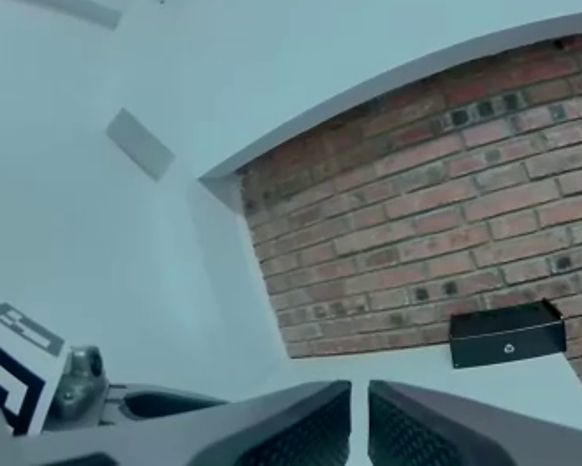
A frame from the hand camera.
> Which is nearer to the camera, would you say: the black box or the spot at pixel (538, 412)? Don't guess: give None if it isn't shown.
That's the spot at pixel (538, 412).
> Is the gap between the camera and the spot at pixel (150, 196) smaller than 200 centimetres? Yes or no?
yes
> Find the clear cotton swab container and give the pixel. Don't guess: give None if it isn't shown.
None
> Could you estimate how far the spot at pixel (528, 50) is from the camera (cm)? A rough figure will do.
The depth is 42 centimetres.
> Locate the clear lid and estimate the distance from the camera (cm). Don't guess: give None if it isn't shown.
None
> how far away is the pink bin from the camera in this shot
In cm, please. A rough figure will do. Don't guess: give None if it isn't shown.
None
